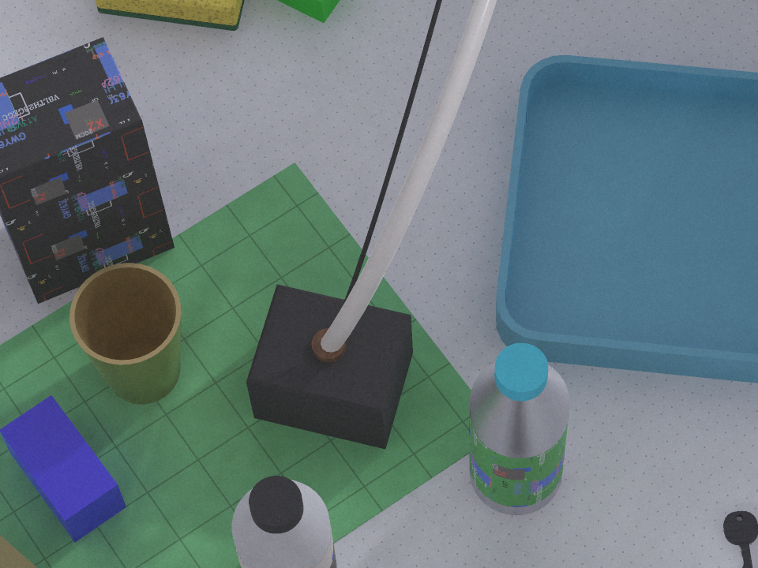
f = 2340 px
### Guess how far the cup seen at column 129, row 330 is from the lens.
1.49 m

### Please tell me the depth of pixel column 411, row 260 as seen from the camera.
1.52 m

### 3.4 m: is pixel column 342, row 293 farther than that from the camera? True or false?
false

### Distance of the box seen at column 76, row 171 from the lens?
1.39 m

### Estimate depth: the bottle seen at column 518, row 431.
1.33 m

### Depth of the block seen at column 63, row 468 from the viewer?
1.43 m

